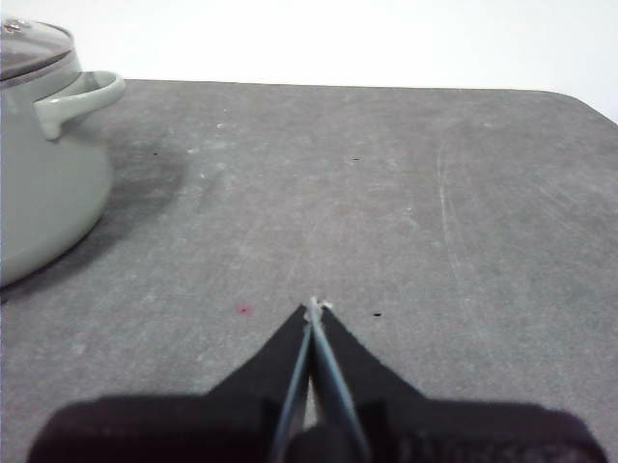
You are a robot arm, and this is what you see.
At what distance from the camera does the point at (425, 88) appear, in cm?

73.2 centimeters

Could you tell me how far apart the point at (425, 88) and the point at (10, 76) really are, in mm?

621 millimeters

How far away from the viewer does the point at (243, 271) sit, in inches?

12.9 inches

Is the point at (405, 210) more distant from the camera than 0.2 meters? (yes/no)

Yes

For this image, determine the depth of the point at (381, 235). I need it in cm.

36.9 centimeters

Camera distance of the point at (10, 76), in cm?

24.6 centimeters

